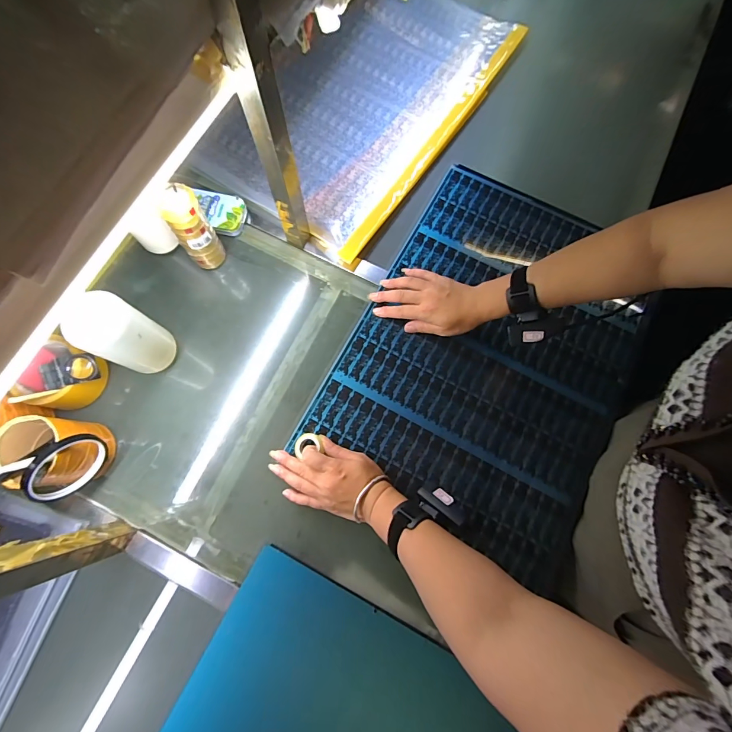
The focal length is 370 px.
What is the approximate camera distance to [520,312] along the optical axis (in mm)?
494

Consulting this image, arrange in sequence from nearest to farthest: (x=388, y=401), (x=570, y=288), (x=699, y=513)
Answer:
1. (x=699, y=513)
2. (x=570, y=288)
3. (x=388, y=401)

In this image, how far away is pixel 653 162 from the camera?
77.5 cm

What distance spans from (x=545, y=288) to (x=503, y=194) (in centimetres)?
29.5

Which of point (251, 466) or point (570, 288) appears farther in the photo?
point (251, 466)

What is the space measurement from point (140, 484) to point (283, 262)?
15.70 inches

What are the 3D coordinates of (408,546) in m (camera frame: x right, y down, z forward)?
(0.046, 0.193, 0.393)

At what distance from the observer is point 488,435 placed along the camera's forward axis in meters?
0.538

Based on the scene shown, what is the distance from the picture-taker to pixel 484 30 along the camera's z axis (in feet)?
2.530

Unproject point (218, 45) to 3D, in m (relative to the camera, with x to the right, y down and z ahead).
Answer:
(-0.130, -0.283, 0.325)

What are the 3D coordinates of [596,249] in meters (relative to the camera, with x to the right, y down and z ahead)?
(0.253, -0.128, 0.403)

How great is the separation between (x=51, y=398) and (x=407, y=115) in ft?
2.462

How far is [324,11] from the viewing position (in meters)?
0.394

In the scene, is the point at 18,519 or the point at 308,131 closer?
the point at 18,519

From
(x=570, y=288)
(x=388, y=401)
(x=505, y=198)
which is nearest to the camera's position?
(x=570, y=288)

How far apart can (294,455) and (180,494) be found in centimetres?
49.7

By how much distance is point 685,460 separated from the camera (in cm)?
23.8

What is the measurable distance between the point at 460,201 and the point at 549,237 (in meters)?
0.165

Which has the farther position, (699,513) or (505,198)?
(505,198)

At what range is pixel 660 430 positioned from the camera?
0.270m

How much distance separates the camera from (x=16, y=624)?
0.480 meters

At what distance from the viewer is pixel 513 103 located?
0.753 m

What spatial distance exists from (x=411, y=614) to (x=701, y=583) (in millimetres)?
377
